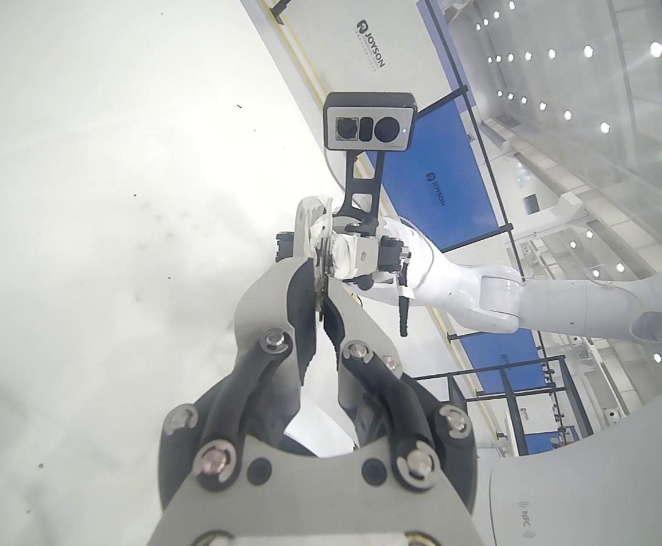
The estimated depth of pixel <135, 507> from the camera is 0.165m.
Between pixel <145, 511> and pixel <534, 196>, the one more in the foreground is pixel <145, 511>.
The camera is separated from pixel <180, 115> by 0.299m.
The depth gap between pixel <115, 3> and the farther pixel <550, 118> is 4.846m.
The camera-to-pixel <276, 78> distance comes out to 0.550m.
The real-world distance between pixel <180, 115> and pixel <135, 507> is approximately 0.360m.
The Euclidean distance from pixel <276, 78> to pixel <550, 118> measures 6.695m.
